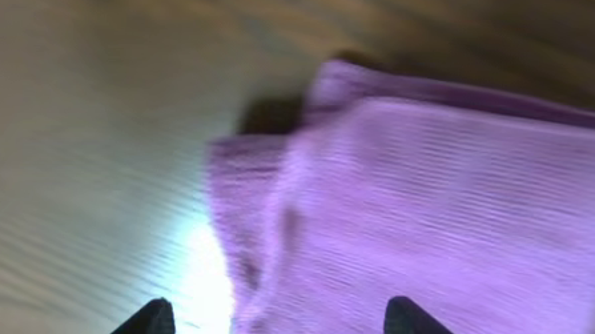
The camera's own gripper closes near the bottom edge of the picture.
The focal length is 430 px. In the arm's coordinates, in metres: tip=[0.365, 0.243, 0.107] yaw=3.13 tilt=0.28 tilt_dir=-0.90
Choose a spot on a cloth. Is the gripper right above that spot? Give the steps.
Cloth: pixel (459, 196)
Spot straight below the gripper: (315, 207)
Offset right in the picture ≈ 0.059 m
Offset up in the picture ≈ 0.010 m
Picture right, in the arm's axes = (cos(yaw), sin(yaw)) = (cos(3.13), sin(3.13)) = (-1.000, 0.012)
Picture up, in the arm's axes = (-sin(yaw), cos(yaw)) = (-0.012, -1.000)
Move = offset right × picture right + offset up × picture up = 0.059 × (-1.000, 0.012) + 0.010 × (-0.012, -1.000) = (-0.059, -0.009) m
New position = tip + move = (0.365, 0.243) + (-0.059, -0.009) = (0.306, 0.234) m
Distance to move = √((-0.059)² + (-0.009)²) = 0.060 m
Lined up (within 0.02 m)? 0.060 ≥ 0.02, so no
